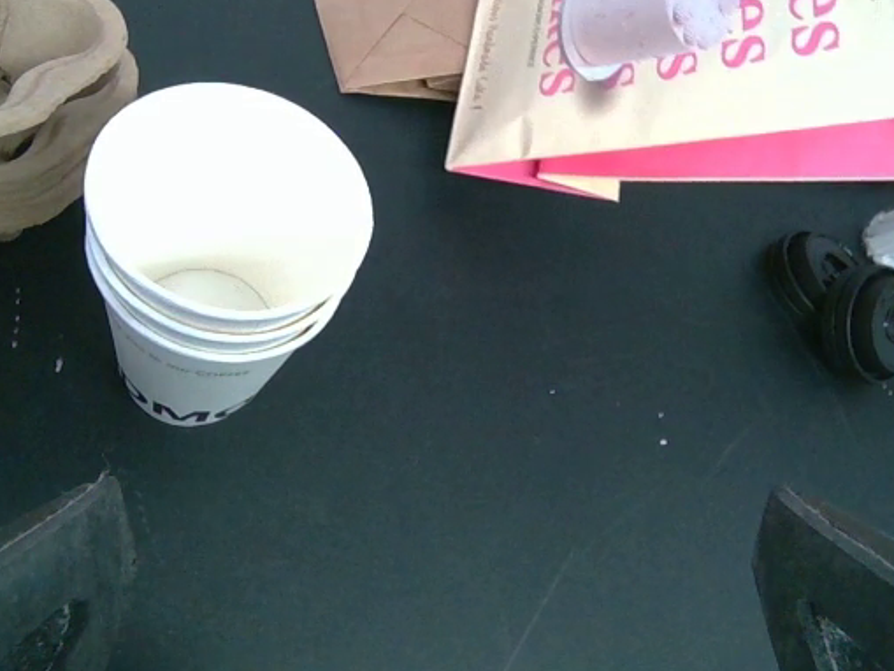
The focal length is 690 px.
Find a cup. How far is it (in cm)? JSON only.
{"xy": [230, 206], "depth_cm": 27.4}
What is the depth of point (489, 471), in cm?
36.6
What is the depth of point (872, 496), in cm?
47.4
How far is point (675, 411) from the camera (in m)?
0.44
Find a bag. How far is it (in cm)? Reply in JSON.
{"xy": [835, 72], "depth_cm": 34.1}
